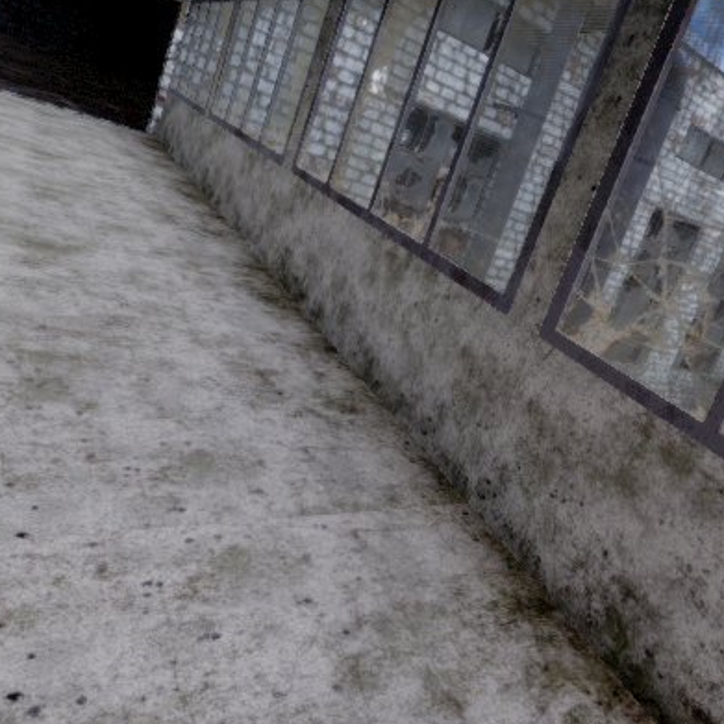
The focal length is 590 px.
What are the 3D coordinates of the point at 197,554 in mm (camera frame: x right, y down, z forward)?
(-467, 550, 1970)

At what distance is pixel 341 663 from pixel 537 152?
543 inches

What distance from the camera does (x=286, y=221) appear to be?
480 centimetres

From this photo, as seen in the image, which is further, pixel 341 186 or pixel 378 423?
pixel 341 186

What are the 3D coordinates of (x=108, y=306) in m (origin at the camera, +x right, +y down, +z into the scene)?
(-1.32, -0.33, 3.40)

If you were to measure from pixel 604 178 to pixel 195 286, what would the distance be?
9.32 feet

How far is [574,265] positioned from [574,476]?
2.60 feet

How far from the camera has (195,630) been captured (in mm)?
1733

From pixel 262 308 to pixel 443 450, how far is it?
5.99 ft

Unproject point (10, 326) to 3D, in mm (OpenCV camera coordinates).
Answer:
(-1518, -189, 2893)

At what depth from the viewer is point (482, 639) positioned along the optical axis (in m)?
1.96

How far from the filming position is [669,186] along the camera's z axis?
1588 centimetres

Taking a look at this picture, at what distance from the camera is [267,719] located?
157 cm

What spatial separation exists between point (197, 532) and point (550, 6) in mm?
13658

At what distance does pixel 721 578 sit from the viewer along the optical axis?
1.67 meters

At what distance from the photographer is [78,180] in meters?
5.74

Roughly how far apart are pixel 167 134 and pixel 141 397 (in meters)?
7.93

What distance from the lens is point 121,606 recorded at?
68.6 inches

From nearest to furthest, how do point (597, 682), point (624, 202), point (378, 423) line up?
1. point (597, 682)
2. point (378, 423)
3. point (624, 202)

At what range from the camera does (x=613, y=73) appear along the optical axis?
2.07 metres

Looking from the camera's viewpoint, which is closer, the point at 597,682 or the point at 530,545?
the point at 597,682

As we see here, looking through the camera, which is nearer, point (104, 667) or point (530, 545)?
point (104, 667)

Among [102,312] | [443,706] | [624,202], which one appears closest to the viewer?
[443,706]
